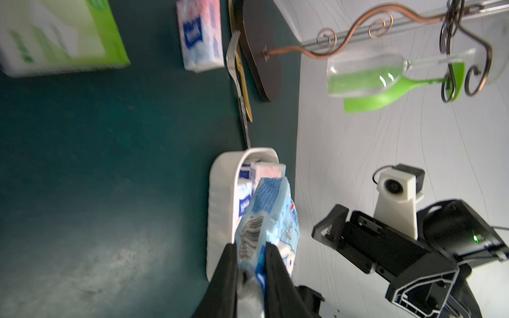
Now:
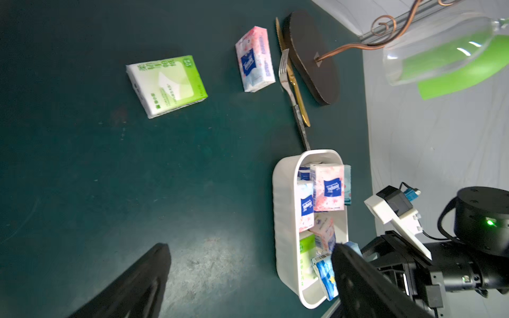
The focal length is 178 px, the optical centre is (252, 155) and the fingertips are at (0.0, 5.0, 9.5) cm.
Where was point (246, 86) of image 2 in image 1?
[187, 62]
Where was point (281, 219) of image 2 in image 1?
[216, 221]
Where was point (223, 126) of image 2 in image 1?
[151, 108]
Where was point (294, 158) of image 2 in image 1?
[236, 155]
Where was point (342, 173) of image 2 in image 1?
[280, 173]
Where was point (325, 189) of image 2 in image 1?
[263, 189]
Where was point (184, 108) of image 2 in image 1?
[88, 72]
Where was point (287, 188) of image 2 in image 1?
[226, 187]
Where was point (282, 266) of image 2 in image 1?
[213, 270]
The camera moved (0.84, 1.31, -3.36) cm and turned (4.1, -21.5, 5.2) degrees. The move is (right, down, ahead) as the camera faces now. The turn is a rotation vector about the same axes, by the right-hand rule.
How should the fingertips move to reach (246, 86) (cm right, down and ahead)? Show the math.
In image 1: (187, 62)
Lens distortion: small
With the camera's turn undone = (187, 62) rotated by (-4.1, 21.5, -5.2) degrees = (251, 86)
Parallax in x = 251 − 246 = 5 px, too small to triangulate
Estimated depth ≈ 28.9 cm
Right of the camera ≈ -1.0 cm
Down from the camera ≈ -10.4 cm
Offset = (right, down, depth) − fingertips = (-1.0, -10.4, 28.9) − (0.0, 5.0, 9.5) = (-1.0, -15.4, 19.4) cm
Would the fingertips close on that exact spot? no
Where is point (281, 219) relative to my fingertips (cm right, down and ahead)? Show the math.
In image 1: (216, 221)
Lens distortion: small
With the camera's turn undone = (216, 221) rotated by (-4.1, 21.5, -5.2) degrees = (290, 236)
Parallax in y = 236 − 219 = 17 px
Pixels from centre = 236 − 155 = 81 px
Depth = (focal length × move down − pixels from centre × move ahead) / parallax = (178 × 1.31 − 81 × (-3.36)) / 17 = (233.18 − (-272.16)) / 17 = 505.34 / 17 = 29.7 cm
Right of the camera ≈ 4.8 cm
Down from the camera ≈ 10.1 cm
Offset = (right, down, depth) − fingertips = (4.8, 10.1, 29.7) − (0.0, 5.0, 9.5) = (4.8, 5.1, 20.2) cm
Would the fingertips close on that exact spot? no
